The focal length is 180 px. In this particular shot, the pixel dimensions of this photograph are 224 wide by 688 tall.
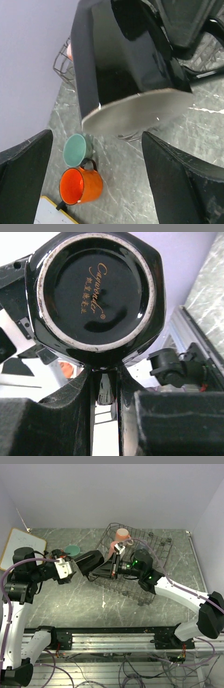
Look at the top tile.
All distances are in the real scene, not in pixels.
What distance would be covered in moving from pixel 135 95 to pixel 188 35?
6.2 cm

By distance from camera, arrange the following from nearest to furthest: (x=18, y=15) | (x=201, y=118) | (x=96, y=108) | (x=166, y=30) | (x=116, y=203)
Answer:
(x=96, y=108) → (x=166, y=30) → (x=201, y=118) → (x=116, y=203) → (x=18, y=15)

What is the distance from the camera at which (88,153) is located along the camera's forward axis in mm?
514

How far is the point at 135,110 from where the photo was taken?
4.91 inches

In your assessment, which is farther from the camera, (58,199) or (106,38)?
(58,199)

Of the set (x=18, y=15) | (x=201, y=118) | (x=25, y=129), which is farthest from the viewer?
(x=25, y=129)

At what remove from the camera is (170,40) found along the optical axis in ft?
0.453

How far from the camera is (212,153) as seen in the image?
386 mm

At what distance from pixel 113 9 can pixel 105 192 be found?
0.461 meters

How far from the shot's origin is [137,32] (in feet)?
0.414

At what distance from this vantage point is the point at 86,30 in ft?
0.445

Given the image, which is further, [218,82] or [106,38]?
[218,82]

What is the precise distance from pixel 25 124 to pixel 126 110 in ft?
2.013

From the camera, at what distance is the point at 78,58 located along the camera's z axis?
14.3 cm

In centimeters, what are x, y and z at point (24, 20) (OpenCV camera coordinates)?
(-28.6, -30.0, 57.4)

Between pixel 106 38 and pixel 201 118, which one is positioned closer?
pixel 106 38

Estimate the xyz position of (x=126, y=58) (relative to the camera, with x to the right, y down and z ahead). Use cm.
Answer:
(0.9, -3.4, 11.8)

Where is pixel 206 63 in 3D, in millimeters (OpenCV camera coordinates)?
(221, -115, 446)

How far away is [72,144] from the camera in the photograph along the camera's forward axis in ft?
1.790

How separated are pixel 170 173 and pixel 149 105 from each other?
4.5 centimetres

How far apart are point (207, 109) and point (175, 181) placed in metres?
0.367

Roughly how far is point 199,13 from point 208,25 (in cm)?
1.9

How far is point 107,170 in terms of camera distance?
1.664 feet
